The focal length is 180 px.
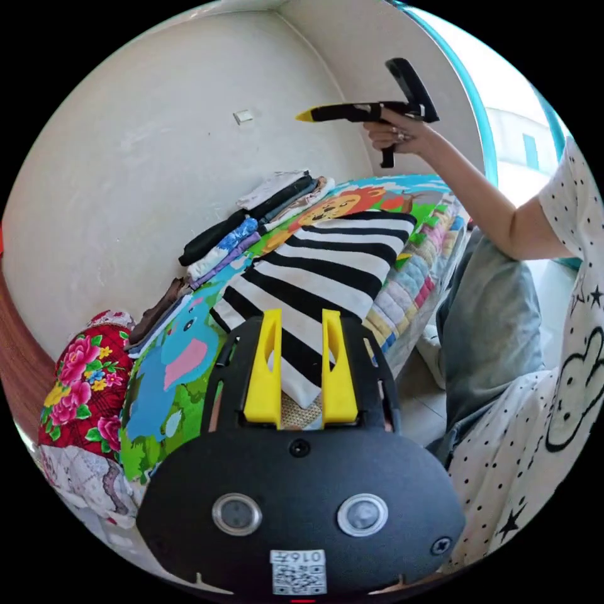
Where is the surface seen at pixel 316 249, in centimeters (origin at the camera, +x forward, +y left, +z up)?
(40.9, -2.9, 14.1)

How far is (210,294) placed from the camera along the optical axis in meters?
0.664

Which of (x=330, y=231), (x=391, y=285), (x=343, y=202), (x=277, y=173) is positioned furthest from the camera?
(x=277, y=173)

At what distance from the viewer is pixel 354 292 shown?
28.4 cm

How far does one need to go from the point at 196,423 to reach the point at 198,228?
1172mm

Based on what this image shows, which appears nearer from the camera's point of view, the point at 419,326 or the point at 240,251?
the point at 419,326

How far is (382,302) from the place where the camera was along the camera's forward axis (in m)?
0.325

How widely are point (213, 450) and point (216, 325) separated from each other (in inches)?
18.76

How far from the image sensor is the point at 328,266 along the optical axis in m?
0.343

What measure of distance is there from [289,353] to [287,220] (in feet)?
2.727

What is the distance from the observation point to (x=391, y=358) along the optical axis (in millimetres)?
367

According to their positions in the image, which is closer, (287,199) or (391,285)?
(391,285)

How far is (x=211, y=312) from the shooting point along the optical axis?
0.434 m

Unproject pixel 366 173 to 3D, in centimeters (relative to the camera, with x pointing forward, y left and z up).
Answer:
(159.6, -71.0, 152.4)

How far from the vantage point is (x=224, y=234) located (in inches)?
30.76

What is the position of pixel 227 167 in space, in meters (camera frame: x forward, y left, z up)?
(0.918, 0.524, 0.969)

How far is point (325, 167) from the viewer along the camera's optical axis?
1.321m

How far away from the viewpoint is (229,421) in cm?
5.6

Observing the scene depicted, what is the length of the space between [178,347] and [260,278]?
0.373 m

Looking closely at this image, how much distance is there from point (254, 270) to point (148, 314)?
88.6cm

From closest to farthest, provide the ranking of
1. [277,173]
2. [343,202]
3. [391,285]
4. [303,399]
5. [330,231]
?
[303,399] < [391,285] < [330,231] < [343,202] < [277,173]

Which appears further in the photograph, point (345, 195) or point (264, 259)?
point (345, 195)

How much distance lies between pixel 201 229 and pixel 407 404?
62.18 inches
